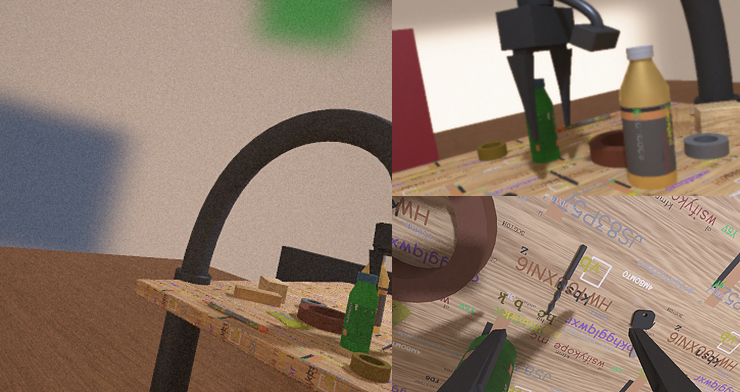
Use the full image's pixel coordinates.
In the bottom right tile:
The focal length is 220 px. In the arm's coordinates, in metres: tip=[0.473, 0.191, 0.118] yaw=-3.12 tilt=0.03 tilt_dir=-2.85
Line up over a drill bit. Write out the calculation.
Drill bit: at (567, 276)
Spot straight below the gripper: (564, 288)
Error right in the image ≈ 0.003 m
Error up in the image ≈ 0.012 m
Image right, in the arm's axes = (cos(yaw), sin(yaw)) = (cos(-3.12), sin(-3.12)) = (-1.000, -0.022)
Image up, in the arm's axes = (-sin(yaw), cos(yaw)) = (0.022, -1.000)
Move = error right × image right + error up × image up = 0.003 × (-1.000, -0.022) + 0.012 × (0.022, -1.000) = (-0.003, -0.012) m
Goal = tip + move = (0.473, 0.191) + (-0.003, -0.012) = (0.470, 0.179) m
Distance to move = √((-0.003)² + (-0.012)²) = 0.012 m
Lined up already (within 0.02 m)? 0.012 < 0.02, so yes
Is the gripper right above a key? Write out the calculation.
Key: at (642, 323)
Spot straight below the gripper: (564, 288)
Error right in the image ≈ 0.068 m
Error up in the image ≈ -0.033 m
Image right, in the arm's axes = (cos(yaw), sin(yaw)) = (cos(-3.12), sin(-3.12)) = (-1.000, -0.022)
Image up, in the arm's axes = (-sin(yaw), cos(yaw)) = (0.022, -1.000)
Move = error right × image right + error up × image up = 0.068 × (-1.000, -0.022) + (-0.033) × (0.022, -1.000) = (-0.069, 0.032) m
Goal = tip + move = (0.473, 0.191) + (-0.069, 0.032) = (0.404, 0.223) m
Distance to move = √((-0.069)² + 0.032²) = 0.076 m
Lined up (within 0.02 m)? 0.076 ≥ 0.02, so no
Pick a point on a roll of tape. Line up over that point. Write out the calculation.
Roll of tape: at (462, 261)
Spot straight below the gripper: (564, 288)
Error right in the image ≈ -0.066 m
Error up in the image ≈ 0.030 m
Image right, in the arm's axes = (cos(yaw), sin(yaw)) = (cos(-3.12), sin(-3.12)) = (-1.000, -0.022)
Image up, in the arm's axes = (-sin(yaw), cos(yaw)) = (0.022, -1.000)
Move = error right × image right + error up × image up = -0.066 × (-1.000, -0.022) + 0.030 × (0.022, -1.000) = (0.067, -0.029) m
Goal = tip + move = (0.473, 0.191) + (0.067, -0.029) = (0.540, 0.162) m
Distance to move = √(0.067² + (-0.029)²) = 0.073 m
Lined up already (within 0.02 m)? 0.073 ≥ 0.02, so no
